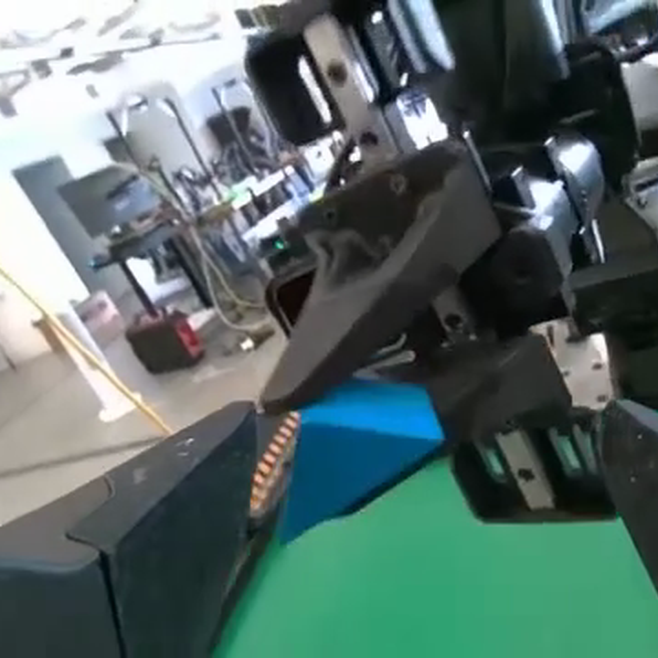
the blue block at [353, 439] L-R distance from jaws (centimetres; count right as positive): -1.4
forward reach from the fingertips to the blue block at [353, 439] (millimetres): 5
